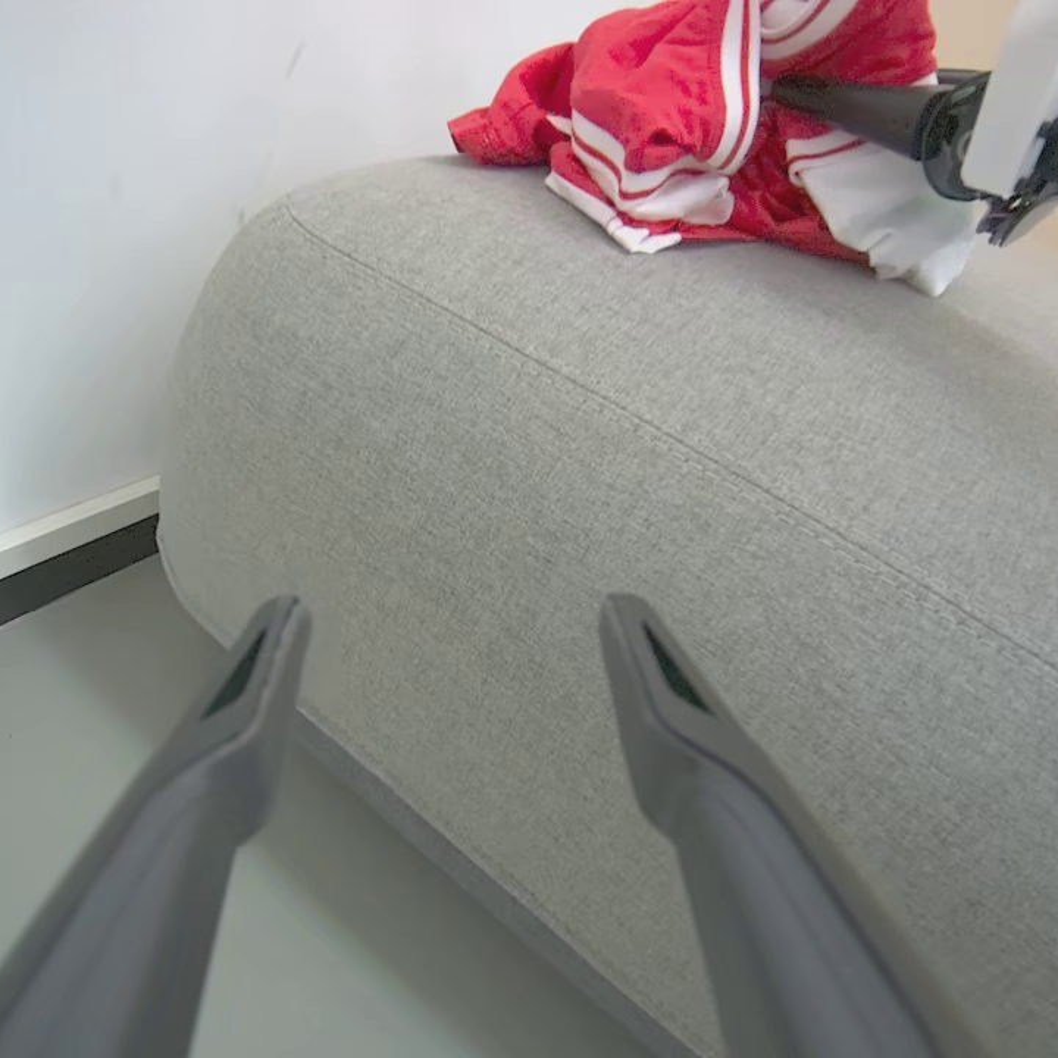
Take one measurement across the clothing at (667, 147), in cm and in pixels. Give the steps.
Actual size ≈ 18.6 cm
Edges: (457, 147), (879, 147)
Size in the image = 879 - 457 = 422 px
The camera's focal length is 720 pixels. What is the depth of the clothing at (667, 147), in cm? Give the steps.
Depth = focal length × actual size / size in the image = 720 × 18.6 / 422 = 31.7 cm
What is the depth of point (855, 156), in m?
0.29
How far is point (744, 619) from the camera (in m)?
0.23
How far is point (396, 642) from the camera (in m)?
0.32
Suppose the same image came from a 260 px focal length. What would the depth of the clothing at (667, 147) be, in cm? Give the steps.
Depth = focal length × actual size / size in the image = 260 × 18.6 / 422 = 11.5 cm
